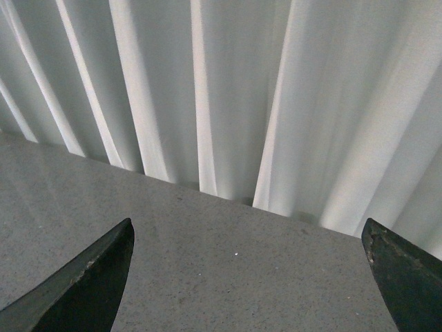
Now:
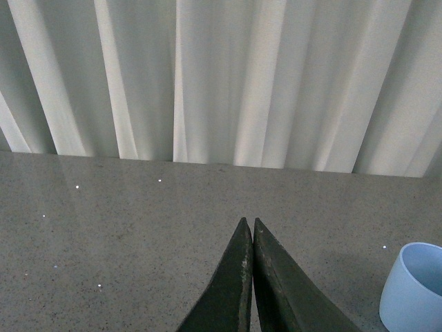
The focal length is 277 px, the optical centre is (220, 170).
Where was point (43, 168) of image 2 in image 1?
[130, 190]
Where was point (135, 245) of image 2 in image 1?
[193, 317]
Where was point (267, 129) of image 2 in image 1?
[370, 200]
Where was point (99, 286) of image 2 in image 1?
out of view
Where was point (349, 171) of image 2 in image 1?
out of view
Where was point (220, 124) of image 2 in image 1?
[312, 180]
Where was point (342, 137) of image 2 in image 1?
out of view
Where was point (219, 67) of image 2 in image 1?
[322, 123]
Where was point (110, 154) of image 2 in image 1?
[192, 183]
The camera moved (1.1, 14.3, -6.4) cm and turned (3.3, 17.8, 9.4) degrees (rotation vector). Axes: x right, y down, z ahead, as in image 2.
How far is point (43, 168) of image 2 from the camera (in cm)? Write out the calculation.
Match in image 1: (130, 190)
Lens distortion: small
With the camera's turn undone = (130, 190) rotated by (-3.3, -17.8, -9.4) degrees = (27, 236)
Parallax in y = 236 - 168 = 68 px
Pixels from centre = 236 - 170 = 66 px
Depth = (focal length * move down - pixels from centre * move ahead) / parallax = (277 * 14.3 - 66 * (-6.4)) / 68 = (3961.1 - (-422.4)) / 68 = 4383.5 / 68 = 64.5 cm
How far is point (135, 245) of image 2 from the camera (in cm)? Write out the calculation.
Match in image 1: (193, 317)
Lens distortion: small
With the camera's turn undone = (193, 317) rotated by (-3.3, -17.8, -9.4) degrees = (128, 360)
Parallax in y = 360 - 245 = 115 px
Pixels from centre = 360 - 170 = 190 px
Depth = (focal length * move down - pixels from centre * move ahead) / parallax = (277 * 14.3 - 190 * (-6.4)) / 115 = (3961.1 - (-1216)) / 115 = 5177.1 / 115 = 45.0 cm
